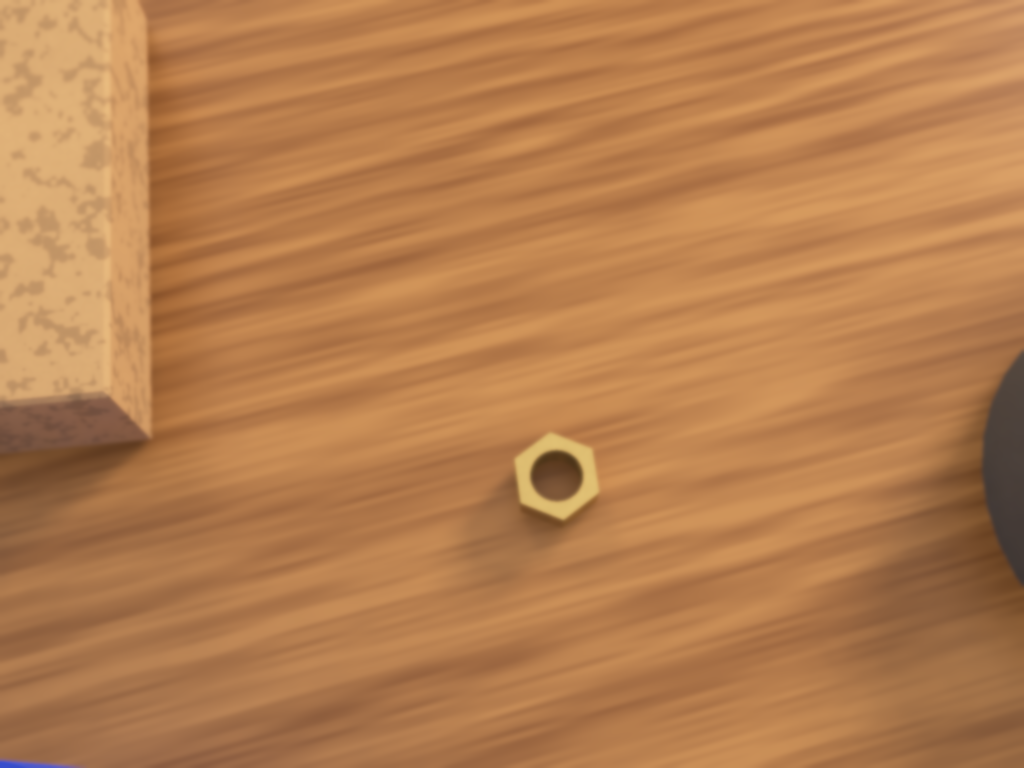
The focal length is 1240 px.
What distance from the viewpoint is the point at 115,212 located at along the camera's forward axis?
20.1 centimetres

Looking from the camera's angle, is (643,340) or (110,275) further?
(643,340)

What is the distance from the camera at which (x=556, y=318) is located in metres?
0.22

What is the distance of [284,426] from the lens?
21.1 cm

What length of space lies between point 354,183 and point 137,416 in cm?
5.8

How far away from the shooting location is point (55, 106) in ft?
0.67

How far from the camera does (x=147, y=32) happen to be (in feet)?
0.78

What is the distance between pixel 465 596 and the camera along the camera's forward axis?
0.20 m

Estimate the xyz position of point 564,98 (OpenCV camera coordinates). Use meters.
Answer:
(0.010, -0.053, 0.232)

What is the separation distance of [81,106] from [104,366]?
1.81 inches

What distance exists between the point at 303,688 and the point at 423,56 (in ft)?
0.39

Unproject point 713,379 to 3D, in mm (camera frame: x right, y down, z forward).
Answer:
(35, -1, 214)

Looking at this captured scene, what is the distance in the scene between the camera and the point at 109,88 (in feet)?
0.67

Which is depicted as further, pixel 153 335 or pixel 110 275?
pixel 153 335

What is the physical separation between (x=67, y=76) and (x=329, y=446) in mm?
75

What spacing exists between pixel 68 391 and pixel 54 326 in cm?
1.1

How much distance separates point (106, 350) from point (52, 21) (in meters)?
0.06

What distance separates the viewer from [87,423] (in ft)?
0.65

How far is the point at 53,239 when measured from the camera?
195mm

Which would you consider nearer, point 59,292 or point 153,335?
point 59,292

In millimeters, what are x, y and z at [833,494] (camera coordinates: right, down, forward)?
(54, 19, 208)
